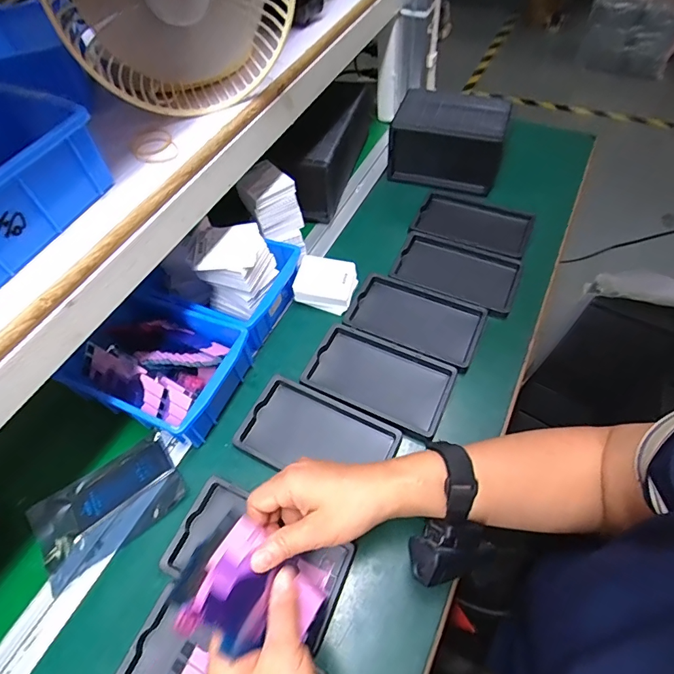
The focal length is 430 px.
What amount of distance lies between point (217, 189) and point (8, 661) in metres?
0.463

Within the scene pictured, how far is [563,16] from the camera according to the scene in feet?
6.271

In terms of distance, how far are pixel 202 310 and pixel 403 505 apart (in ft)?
0.995

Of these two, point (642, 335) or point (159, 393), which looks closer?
point (159, 393)

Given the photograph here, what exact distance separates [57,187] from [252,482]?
31.3 cm

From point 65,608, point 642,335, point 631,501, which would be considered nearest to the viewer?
point 631,501

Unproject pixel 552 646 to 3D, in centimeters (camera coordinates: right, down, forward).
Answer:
(14.0, 20.1, 28.2)

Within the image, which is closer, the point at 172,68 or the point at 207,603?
the point at 207,603

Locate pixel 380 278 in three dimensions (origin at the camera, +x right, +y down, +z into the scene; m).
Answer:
(0.058, -0.078, 0.568)

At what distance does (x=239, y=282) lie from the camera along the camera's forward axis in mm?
472

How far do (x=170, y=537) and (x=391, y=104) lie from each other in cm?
73.4

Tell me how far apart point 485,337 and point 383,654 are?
14.01 inches

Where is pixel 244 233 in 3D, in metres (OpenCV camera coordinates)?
(-0.104, -0.117, 0.481)

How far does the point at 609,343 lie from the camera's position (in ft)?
2.576

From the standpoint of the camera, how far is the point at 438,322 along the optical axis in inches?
21.82

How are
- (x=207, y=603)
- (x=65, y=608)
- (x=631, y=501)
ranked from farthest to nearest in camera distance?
(x=65, y=608)
(x=631, y=501)
(x=207, y=603)

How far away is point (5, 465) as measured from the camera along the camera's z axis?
47.1 centimetres

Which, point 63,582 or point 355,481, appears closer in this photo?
point 355,481

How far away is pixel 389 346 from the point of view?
1.695 ft

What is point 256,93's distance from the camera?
433mm

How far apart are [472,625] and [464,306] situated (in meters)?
0.403

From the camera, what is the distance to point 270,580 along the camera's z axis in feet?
1.081

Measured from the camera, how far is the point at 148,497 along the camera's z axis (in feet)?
1.433
